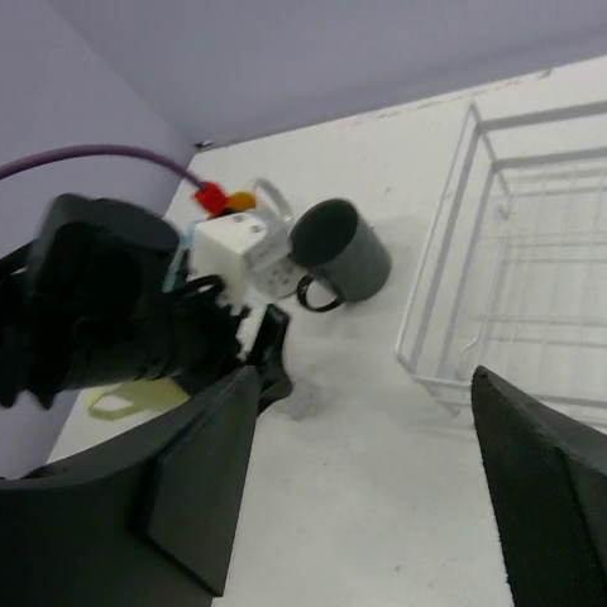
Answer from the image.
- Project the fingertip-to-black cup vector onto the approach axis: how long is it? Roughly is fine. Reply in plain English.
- Projected onto the approach axis, the distance from the fingertips to the black cup comes to 0.28 m.
